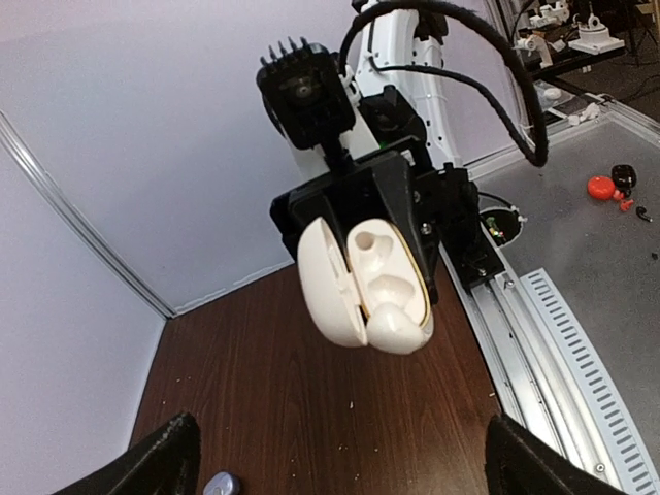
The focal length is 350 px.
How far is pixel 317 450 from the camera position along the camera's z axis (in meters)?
0.410

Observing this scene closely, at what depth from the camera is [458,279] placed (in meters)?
0.503

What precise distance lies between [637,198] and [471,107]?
0.365m

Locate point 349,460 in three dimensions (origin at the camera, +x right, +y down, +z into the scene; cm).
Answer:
(1.2, 24.9, 38.0)

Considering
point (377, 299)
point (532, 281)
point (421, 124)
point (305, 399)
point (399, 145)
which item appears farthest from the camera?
point (305, 399)

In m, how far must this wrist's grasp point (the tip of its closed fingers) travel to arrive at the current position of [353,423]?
0.363

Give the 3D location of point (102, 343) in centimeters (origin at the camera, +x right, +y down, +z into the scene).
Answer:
(-54.9, 19.8, 66.2)

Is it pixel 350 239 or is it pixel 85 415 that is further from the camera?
pixel 85 415

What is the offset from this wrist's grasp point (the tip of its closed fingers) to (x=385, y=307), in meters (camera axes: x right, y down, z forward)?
(0.013, -0.037, 0.015)

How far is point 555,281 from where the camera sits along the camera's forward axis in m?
0.412

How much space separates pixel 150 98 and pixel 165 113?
0.047m

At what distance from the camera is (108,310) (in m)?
0.719

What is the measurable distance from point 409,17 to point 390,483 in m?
0.548

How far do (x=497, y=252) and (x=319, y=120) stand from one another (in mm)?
427

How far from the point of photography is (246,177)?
68.8cm

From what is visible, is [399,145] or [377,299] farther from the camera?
[399,145]

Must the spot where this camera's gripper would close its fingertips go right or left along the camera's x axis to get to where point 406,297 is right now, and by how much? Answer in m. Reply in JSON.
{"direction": "right", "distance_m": 0.022}

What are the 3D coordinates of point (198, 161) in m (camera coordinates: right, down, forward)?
(-0.289, -0.199, 0.655)

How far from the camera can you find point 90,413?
0.547 metres

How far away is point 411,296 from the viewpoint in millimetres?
116

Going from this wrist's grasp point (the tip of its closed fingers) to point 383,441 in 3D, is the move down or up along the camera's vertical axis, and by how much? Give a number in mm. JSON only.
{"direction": "down", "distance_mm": 170}

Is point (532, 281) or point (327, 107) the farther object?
point (532, 281)

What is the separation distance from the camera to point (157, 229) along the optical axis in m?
0.748

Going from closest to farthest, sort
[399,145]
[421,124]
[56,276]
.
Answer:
[399,145] < [421,124] < [56,276]

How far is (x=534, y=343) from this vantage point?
0.370 m

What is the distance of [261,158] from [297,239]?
51.3cm

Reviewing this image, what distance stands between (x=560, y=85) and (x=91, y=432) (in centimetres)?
145.5
